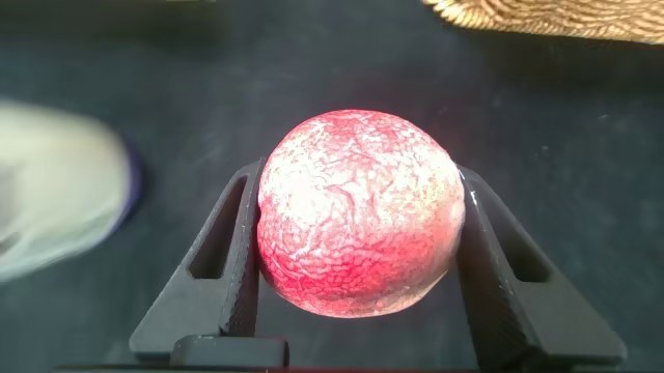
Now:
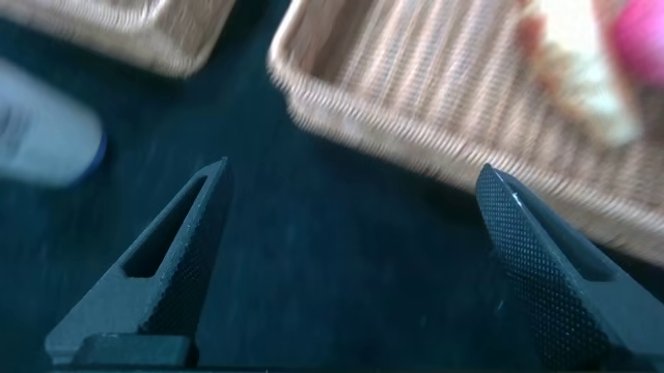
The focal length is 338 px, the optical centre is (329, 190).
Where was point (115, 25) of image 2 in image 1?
out of view
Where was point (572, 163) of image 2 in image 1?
out of view
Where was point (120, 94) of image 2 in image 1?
[115, 62]
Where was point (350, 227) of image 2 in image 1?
[576, 167]
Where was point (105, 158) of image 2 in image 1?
[140, 177]
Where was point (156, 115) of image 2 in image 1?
[194, 80]
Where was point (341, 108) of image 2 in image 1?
out of view
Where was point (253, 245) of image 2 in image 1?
hidden
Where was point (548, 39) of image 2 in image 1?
out of view
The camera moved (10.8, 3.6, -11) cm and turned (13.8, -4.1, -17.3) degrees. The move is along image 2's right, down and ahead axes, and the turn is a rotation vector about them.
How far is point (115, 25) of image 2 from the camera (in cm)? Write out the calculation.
In image 1: out of view, so can't triangulate
Depth by eye ≈ 23.0 cm
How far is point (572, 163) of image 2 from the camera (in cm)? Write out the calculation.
In image 1: out of view, so can't triangulate
Depth by eye ≈ 24.4 cm
